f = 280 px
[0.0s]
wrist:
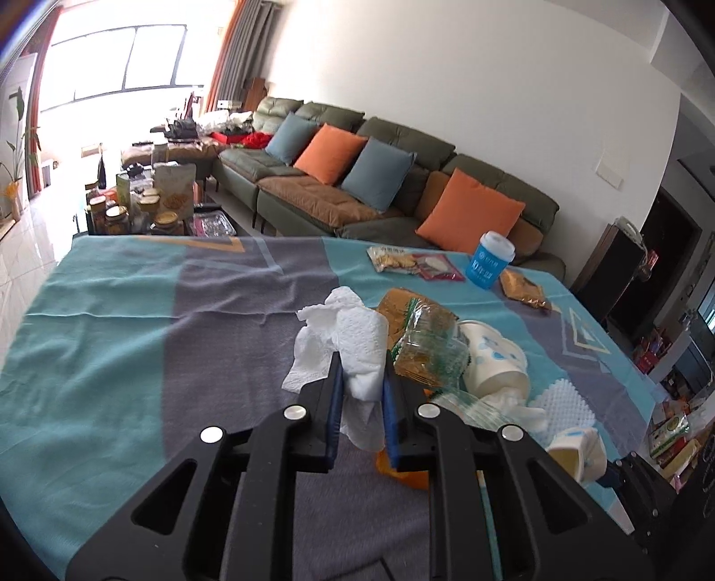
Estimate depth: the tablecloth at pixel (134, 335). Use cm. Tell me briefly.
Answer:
Somewhere near 15.4 cm.
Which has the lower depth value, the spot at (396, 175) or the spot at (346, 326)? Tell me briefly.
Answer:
Should be the spot at (346, 326).
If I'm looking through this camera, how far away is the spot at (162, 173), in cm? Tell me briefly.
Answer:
71.2 cm or so.
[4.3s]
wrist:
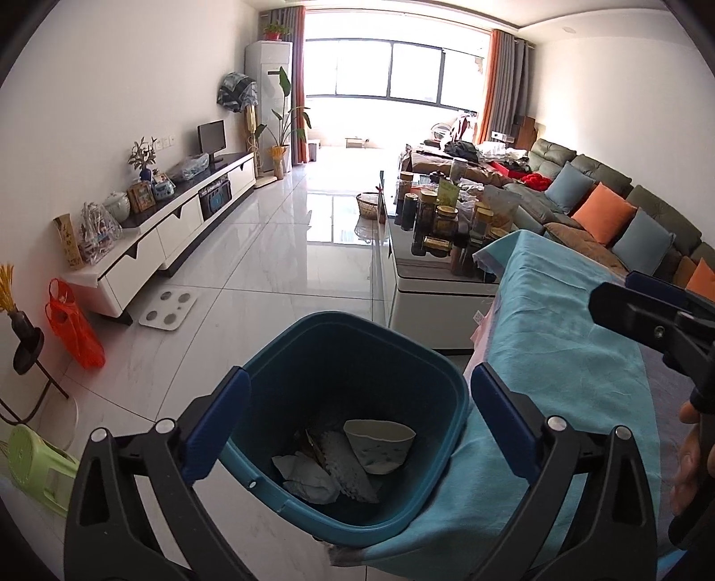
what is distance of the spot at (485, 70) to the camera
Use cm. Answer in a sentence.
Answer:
Its depth is about 243.8 cm.
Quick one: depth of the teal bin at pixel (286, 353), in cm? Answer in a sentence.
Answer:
The depth is 27.4 cm.
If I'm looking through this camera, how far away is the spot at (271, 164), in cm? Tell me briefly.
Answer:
290.4 cm.
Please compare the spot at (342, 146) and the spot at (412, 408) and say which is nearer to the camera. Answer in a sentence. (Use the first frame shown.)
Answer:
The spot at (412, 408) is nearer the lens.
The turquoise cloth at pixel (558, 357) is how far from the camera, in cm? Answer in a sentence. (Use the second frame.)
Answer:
The depth is 18.8 cm.
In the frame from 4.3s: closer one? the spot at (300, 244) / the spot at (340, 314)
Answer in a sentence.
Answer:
The spot at (340, 314) is closest.
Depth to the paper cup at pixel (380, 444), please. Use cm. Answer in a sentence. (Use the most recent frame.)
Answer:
I'd estimate 27.1 cm.
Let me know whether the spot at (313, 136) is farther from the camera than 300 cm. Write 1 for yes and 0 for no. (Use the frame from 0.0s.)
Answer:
0
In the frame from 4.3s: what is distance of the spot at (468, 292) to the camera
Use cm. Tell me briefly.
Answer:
About 84.5 cm.
